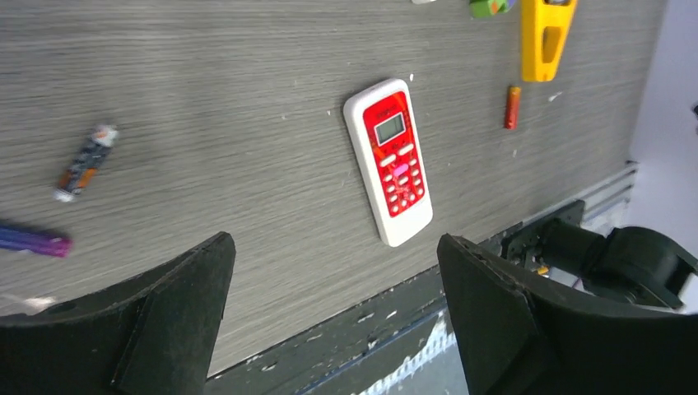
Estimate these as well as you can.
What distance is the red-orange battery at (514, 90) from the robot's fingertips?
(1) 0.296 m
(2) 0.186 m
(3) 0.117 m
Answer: 1
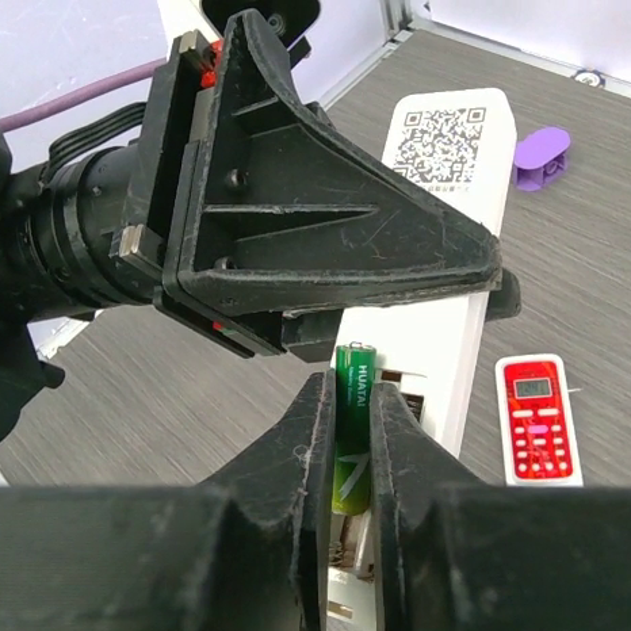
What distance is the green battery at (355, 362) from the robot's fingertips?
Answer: 0.012 m
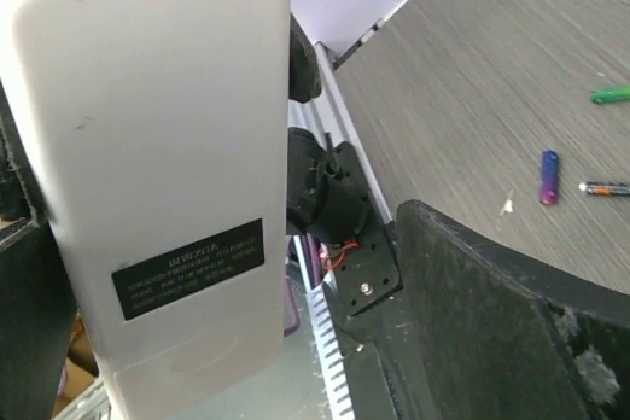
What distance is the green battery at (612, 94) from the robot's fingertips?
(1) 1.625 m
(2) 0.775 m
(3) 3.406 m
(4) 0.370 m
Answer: 4
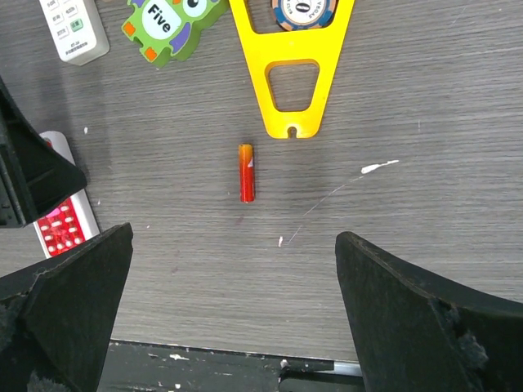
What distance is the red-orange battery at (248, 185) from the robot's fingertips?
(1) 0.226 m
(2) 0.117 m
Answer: 2
